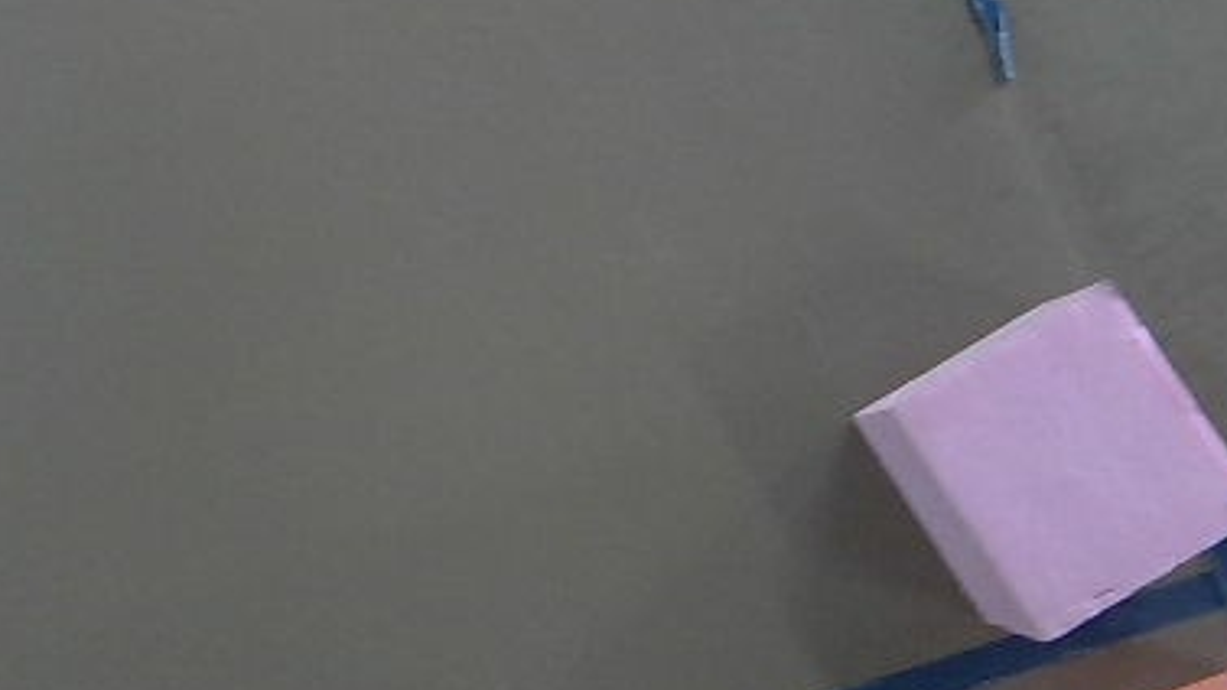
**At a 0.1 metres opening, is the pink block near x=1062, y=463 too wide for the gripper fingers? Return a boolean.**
false

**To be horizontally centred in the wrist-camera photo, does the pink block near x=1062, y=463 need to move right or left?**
left

